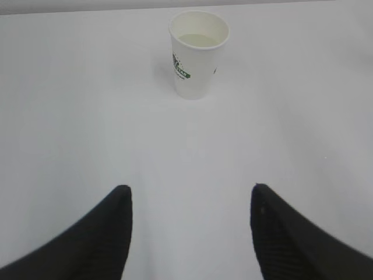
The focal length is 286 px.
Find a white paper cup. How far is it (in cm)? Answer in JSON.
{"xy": [198, 54], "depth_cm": 38.3}
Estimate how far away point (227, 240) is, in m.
0.344
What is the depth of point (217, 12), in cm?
63.8
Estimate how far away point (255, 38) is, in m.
0.590
